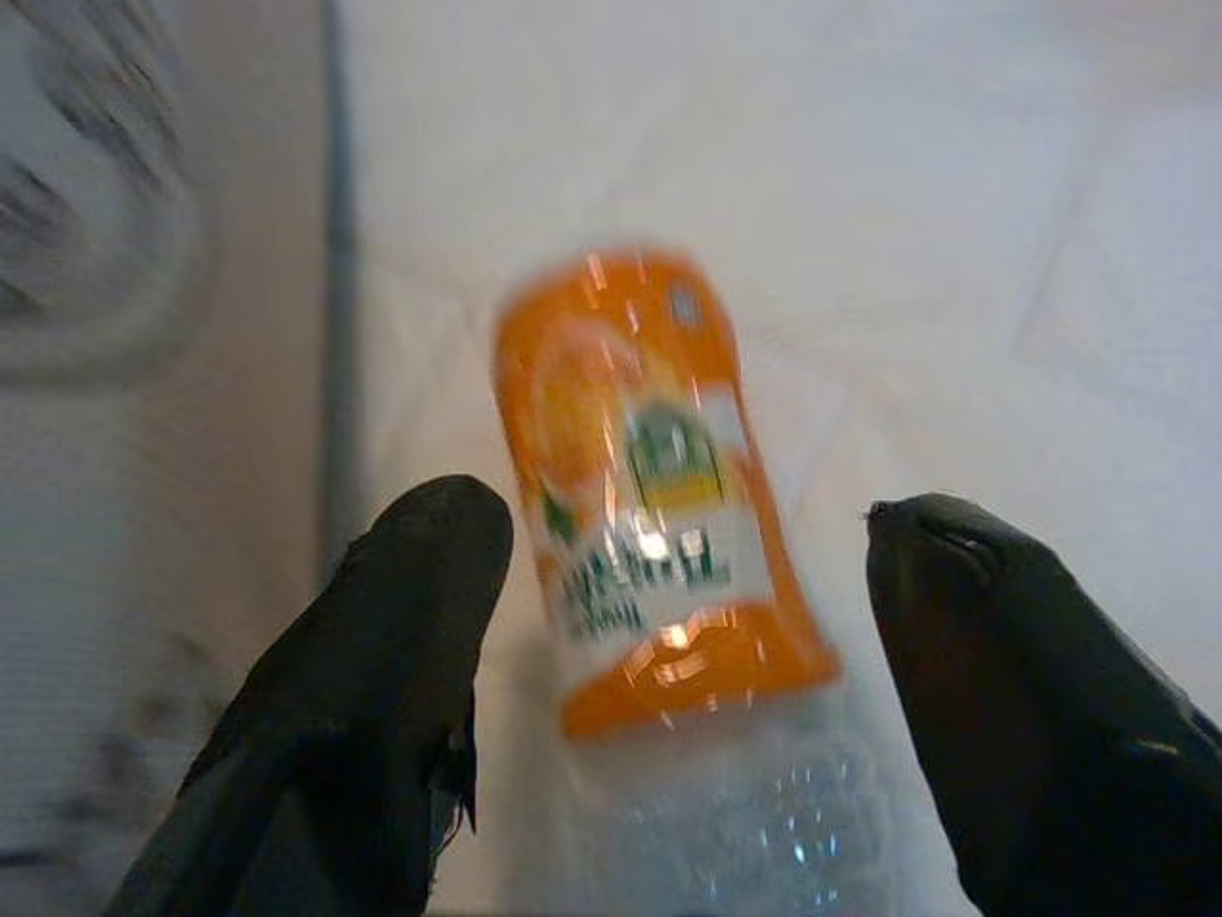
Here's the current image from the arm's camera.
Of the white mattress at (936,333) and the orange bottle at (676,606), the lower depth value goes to the orange bottle.
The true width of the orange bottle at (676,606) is 49 millimeters.
